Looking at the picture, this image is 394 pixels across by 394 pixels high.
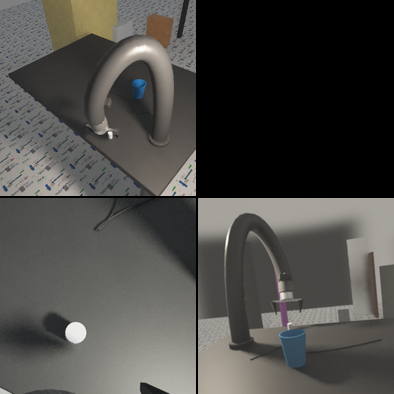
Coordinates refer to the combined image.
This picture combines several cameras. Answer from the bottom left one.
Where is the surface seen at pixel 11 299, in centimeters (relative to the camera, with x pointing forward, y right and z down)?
(20.3, -9.2, 0.4)

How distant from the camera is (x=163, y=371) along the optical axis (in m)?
0.211

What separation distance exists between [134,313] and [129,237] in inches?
3.78

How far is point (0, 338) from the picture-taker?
191 mm

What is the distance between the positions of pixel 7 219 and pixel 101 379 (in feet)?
0.687

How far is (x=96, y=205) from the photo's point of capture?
252 millimetres

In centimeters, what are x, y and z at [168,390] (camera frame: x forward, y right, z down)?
(20.7, 7.1, 9.7)

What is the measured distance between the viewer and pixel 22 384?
18.4cm

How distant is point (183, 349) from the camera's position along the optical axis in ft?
0.726

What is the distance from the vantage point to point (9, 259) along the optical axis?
21.4cm

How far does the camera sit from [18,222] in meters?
0.228

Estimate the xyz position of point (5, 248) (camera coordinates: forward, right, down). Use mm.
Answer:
(217, -105, -54)

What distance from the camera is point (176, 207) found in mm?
273

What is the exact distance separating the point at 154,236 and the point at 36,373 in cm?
21.0

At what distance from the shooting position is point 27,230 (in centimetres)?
22.7
